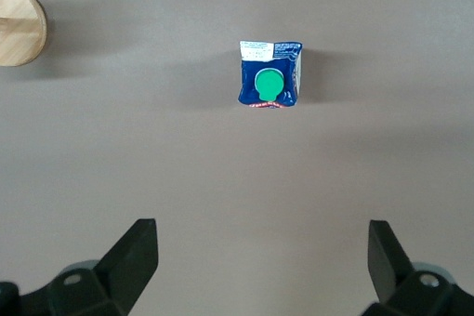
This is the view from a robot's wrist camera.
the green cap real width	1.3 inches
